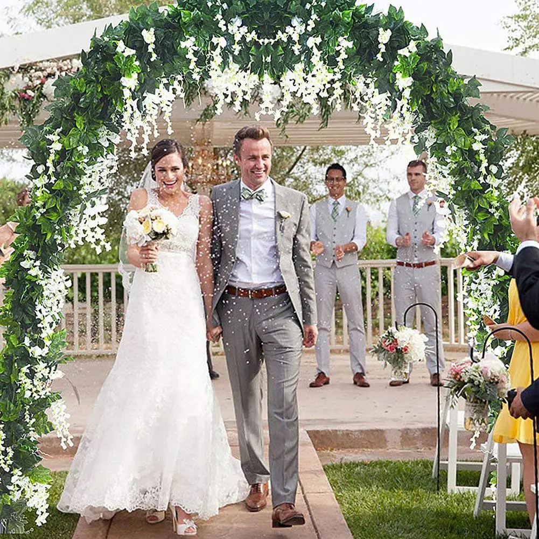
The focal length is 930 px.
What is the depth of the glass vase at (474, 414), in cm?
407.0
